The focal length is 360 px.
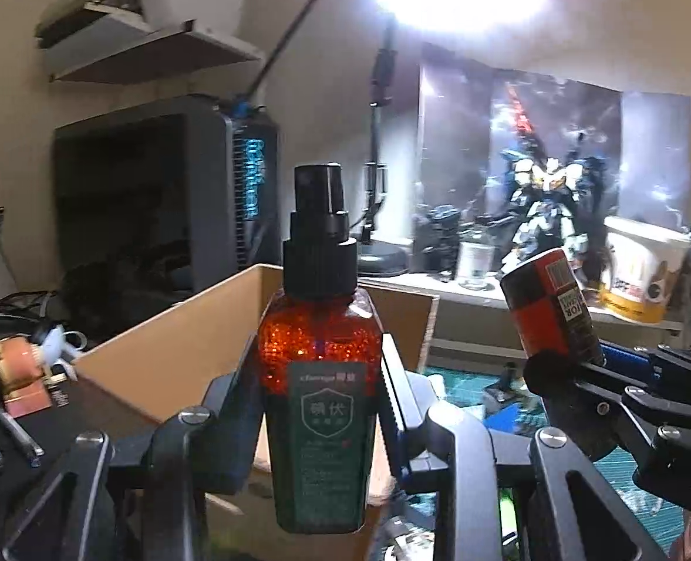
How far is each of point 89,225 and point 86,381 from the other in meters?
0.512

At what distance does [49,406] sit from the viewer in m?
0.361

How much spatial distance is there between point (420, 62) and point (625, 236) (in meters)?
0.435

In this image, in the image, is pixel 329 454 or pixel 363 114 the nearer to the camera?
pixel 329 454

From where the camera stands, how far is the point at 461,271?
0.542 meters

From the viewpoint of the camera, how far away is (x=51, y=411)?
356mm

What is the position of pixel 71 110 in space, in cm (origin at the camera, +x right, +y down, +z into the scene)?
(-68.5, -41.9, 64.4)

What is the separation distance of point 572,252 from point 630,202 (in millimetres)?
225

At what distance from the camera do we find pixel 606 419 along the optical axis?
0.108 meters

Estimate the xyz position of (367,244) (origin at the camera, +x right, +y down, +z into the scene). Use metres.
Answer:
(0.039, -0.062, 0.626)

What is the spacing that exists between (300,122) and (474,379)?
0.576 meters

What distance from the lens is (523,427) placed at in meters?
0.431

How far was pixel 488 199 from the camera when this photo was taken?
0.622 metres

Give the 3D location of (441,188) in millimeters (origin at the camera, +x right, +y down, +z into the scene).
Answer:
(160, -150, 571)

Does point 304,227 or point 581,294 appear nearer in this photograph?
point 304,227

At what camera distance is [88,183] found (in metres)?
0.559

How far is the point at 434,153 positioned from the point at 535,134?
220 millimetres

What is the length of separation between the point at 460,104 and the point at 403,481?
0.624 metres

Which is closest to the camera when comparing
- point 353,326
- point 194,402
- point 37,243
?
point 353,326

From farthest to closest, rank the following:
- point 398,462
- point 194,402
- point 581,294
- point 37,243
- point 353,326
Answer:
1. point 37,243
2. point 194,402
3. point 581,294
4. point 353,326
5. point 398,462

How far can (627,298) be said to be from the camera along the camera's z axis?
439 millimetres

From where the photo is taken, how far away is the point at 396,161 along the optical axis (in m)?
0.620

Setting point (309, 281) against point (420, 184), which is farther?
point (420, 184)
